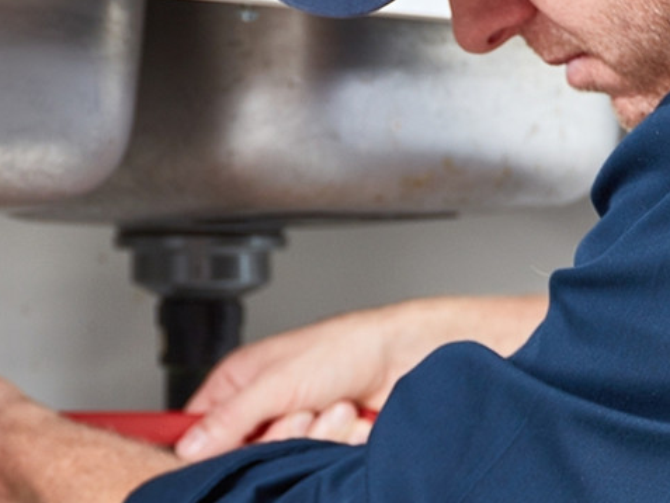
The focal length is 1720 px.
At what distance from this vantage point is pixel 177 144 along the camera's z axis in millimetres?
1010

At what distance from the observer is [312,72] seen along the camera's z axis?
0.99 m

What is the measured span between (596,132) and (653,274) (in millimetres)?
629

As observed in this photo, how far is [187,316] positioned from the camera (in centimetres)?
121

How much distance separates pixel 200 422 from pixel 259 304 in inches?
23.8

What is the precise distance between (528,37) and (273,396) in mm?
297

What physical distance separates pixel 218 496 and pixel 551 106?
52 centimetres

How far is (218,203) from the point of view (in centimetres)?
104

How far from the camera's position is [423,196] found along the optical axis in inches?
42.6

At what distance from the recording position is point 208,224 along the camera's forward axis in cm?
119

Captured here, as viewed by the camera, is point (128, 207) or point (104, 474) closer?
point (104, 474)

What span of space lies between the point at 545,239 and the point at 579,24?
0.85 metres

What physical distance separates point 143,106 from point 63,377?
413mm

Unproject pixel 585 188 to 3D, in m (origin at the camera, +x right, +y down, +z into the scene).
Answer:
(0.17, -0.04, 1.19)

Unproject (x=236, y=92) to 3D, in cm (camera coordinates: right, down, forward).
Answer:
(-6, -9, 99)

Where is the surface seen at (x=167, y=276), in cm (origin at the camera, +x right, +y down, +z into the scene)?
(-12, 2, 121)

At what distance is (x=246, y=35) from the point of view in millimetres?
982

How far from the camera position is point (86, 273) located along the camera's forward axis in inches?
54.4

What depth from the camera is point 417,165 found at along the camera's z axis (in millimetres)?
1053
